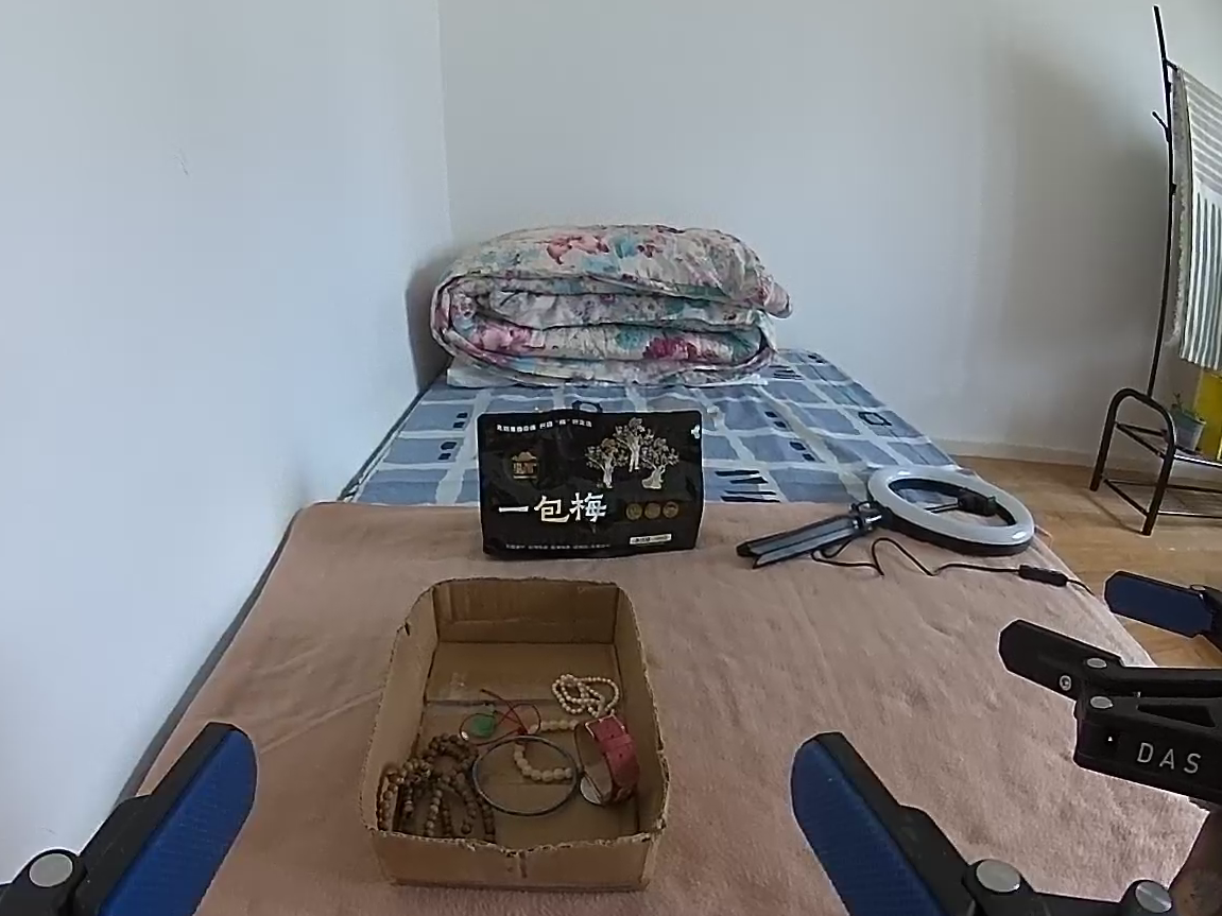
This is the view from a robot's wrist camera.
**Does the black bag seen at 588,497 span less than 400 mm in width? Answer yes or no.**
Yes.

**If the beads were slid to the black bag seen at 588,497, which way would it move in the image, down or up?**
Up.

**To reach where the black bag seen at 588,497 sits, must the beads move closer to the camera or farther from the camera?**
Farther.

